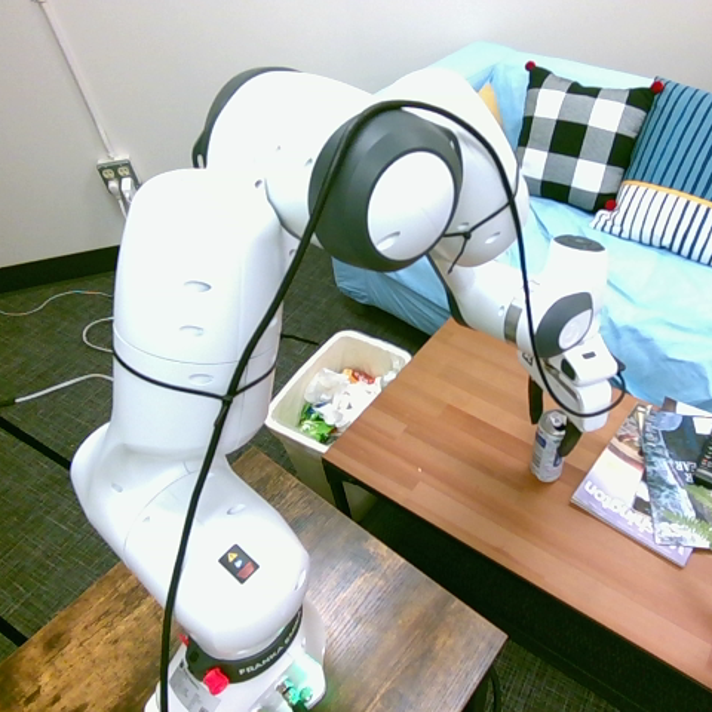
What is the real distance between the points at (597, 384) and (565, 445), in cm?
14.1
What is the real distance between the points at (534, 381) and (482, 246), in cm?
45.8
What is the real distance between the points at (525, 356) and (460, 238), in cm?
45.7
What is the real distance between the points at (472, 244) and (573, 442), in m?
0.48
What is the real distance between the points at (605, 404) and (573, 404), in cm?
4.8
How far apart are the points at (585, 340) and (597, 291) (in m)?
0.07
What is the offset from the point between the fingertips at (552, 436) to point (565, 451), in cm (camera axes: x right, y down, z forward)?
1.1, 1.7, -4.7
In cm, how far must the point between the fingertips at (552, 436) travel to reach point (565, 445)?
6.0
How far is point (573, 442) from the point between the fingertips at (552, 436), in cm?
6.1
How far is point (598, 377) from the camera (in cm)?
79.1
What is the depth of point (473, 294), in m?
0.76
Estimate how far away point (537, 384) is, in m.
0.95
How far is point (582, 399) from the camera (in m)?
0.80
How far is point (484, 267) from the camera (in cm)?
76.0
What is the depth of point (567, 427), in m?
0.89
